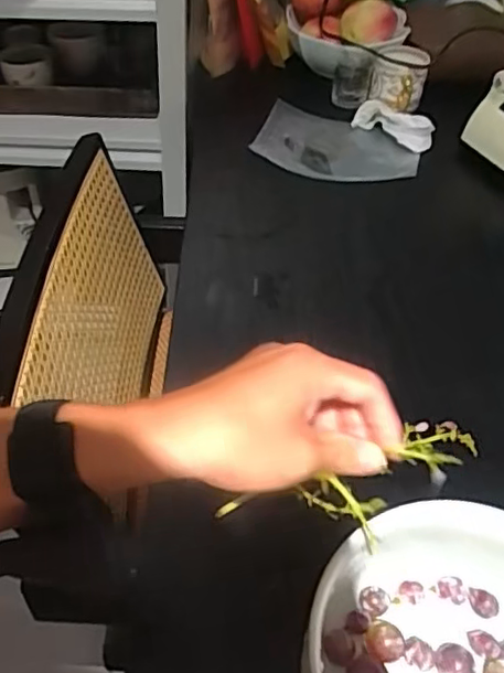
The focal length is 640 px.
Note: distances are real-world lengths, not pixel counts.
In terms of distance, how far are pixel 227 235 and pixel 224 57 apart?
0.405 metres

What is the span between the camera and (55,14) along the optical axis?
0.800 m

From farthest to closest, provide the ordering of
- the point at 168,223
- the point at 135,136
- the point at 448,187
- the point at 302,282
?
the point at 135,136
the point at 168,223
the point at 448,187
the point at 302,282

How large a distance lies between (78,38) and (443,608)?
3.041ft

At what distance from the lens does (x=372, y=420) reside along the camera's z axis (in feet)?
1.249

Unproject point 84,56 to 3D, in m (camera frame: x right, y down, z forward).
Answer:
(-0.267, -0.443, 0.973)

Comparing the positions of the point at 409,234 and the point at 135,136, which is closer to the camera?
the point at 409,234

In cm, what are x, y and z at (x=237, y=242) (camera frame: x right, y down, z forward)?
(-1.8, -10.2, 67.8)

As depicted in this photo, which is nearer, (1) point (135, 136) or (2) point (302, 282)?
(2) point (302, 282)

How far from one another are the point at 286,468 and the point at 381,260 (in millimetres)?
372

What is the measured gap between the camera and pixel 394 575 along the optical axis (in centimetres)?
43.4

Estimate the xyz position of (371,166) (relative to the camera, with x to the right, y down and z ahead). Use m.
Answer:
(0.142, -0.211, 0.797)

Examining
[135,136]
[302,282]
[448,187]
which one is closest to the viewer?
[302,282]

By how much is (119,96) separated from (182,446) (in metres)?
0.787

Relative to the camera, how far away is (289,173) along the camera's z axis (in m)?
0.766

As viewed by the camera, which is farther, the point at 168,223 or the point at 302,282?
the point at 168,223

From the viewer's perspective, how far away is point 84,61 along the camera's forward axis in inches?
38.26

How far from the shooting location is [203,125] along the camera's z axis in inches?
32.45

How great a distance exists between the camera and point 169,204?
1.031 metres

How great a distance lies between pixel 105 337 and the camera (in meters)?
0.693

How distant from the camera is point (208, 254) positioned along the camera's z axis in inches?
25.91

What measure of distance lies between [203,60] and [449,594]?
31.59 inches

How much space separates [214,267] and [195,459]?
1.133 feet
